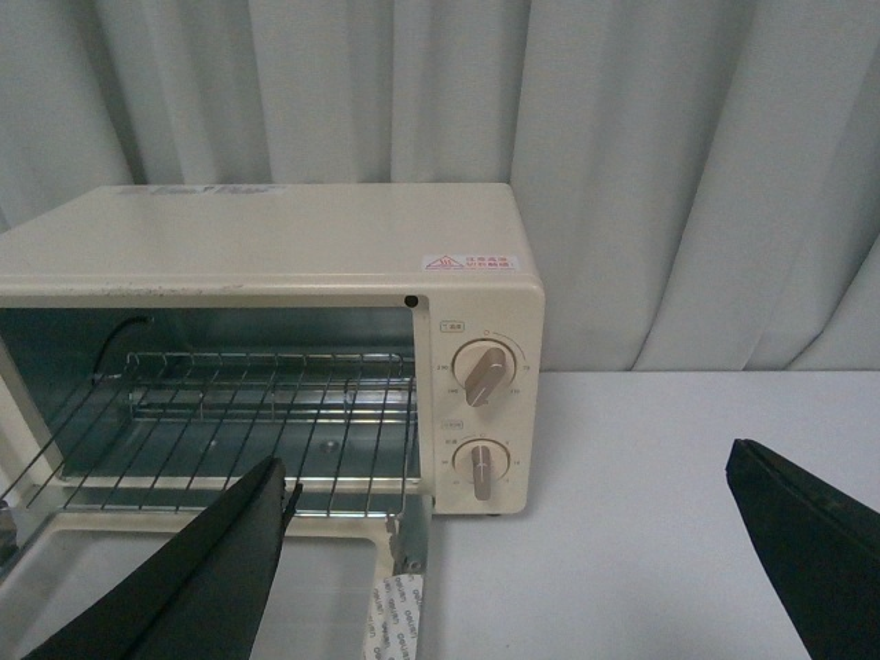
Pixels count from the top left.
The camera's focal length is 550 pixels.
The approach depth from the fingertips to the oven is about 348 mm.
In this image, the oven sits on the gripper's left.
